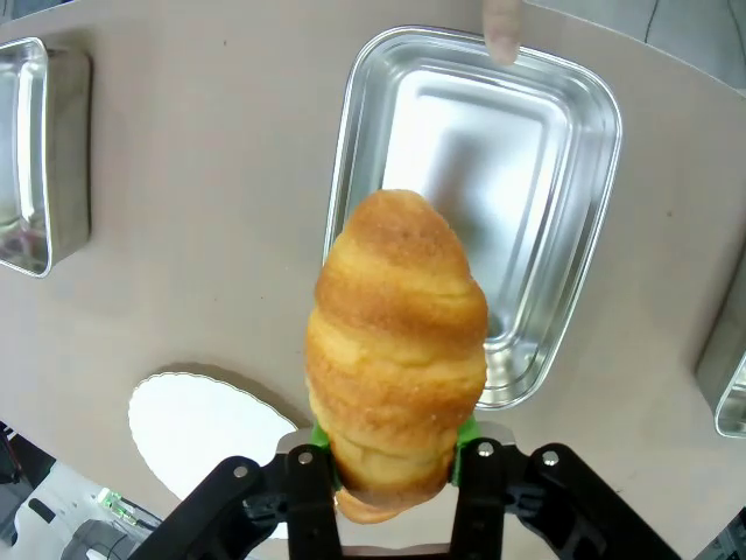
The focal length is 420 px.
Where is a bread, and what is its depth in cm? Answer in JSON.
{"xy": [395, 338], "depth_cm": 9.6}
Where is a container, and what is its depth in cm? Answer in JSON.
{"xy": [519, 175], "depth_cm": 22.4}
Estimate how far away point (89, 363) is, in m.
0.36
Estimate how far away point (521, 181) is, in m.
0.23
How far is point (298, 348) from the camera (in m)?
0.30
